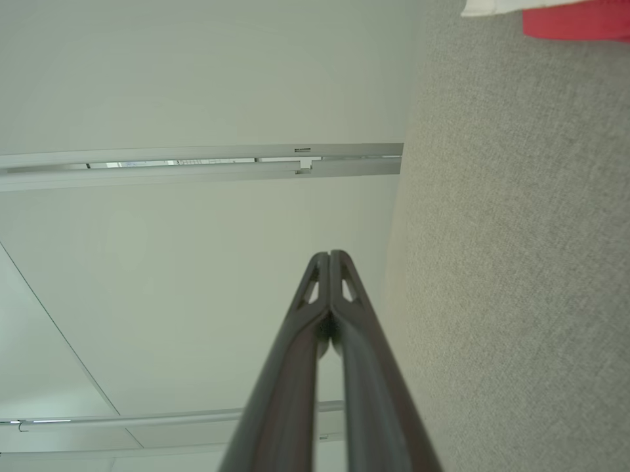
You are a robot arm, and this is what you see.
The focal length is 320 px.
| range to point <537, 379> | 0.171 metres |
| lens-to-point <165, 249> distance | 0.781 metres |
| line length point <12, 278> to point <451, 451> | 1.012 metres |
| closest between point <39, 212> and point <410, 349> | Point <410, 349> |
